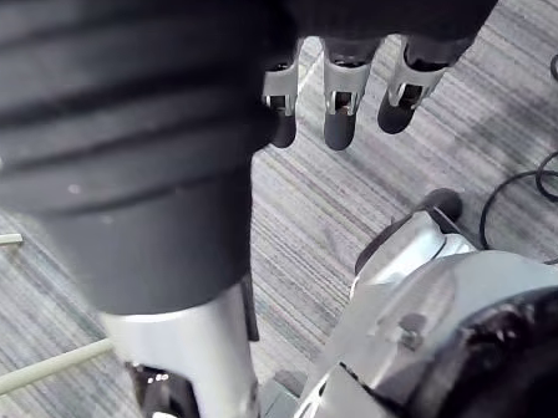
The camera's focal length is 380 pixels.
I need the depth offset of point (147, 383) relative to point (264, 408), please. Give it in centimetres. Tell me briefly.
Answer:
Looks like -44.2 cm.
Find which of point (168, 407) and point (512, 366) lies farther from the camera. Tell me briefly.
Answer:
Point (512, 366).
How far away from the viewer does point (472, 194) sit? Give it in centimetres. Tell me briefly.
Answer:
That's 53.2 cm.
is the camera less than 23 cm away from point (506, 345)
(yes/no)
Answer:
Yes
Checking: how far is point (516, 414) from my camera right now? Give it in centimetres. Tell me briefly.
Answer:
The camera is 8.7 cm from point (516, 414).
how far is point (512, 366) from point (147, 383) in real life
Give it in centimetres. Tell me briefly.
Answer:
roughly 8.9 cm
